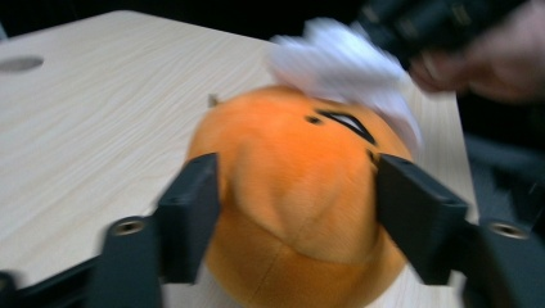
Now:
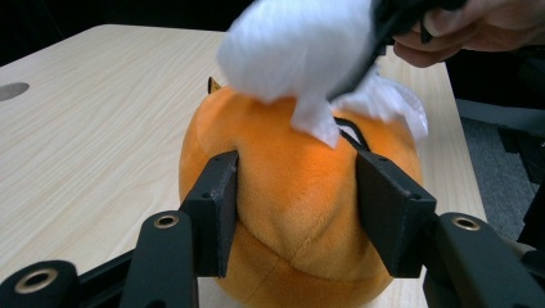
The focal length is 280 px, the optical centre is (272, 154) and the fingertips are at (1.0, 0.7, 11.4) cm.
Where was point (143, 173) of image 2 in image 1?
[152, 166]
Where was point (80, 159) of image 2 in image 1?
[89, 143]
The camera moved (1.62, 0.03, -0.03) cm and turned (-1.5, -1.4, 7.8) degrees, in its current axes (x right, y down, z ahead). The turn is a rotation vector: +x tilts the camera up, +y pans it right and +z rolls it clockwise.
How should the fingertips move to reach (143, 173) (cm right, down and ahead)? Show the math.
Same point in image 1: (152, 166)
Lens distortion: small
Corrected for the turn = (152, 166) rotated by (1.5, 1.4, -7.8) degrees = (162, 174)
Shift in x = 162 - 143 = 19 px
Pixels from centre = 162 - 272 = -110 px
Depth = (focal length * move right - pixels from centre * move ahead) / shift = (280 * 1.62 - (-110) * (-0.03)) / 19 = (453.6 - 3.3) / 19 = 450.3 / 19 = 23.7 cm
Right of the camera = (x - centre x) * depth / focal length = (143 - 272) * 23.7 / 280 = -10.9 cm
Down from the camera = (y - centre y) * depth / focal length = (173 - 154) * 23.7 / 280 = 1.6 cm
From the fingertips = (right, down, depth) - fingertips = (-10.9, 1.6, 23.7) - (1.0, 0.7, 11.4) = (-11.9, 0.9, 12.3) cm
Between the fingers? no
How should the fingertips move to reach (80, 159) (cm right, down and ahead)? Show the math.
Same point in image 1: (89, 143)
Lens distortion: small
Corrected for the turn = (89, 143) rotated by (1.5, 1.4, -7.8) degrees = (98, 160)
Shift in x = 98 - 80 = 18 px
Pixels from centre = 98 - 272 = -174 px
Depth = (focal length * move right - pixels from centre * move ahead) / shift = (280 * 1.62 - (-174) * (-0.03)) / 18 = (453.6 - 5.22) / 18 = 448.38 / 18 = 24.9 cm
Right of the camera: about -17.3 cm
Down from the camera: about 0.5 cm
From the fingertips = (right, down, depth) - fingertips = (-17.3, 0.5, 24.9) - (1.0, 0.7, 11.4) = (-18.3, -0.2, 13.5) cm
Between the fingers? no
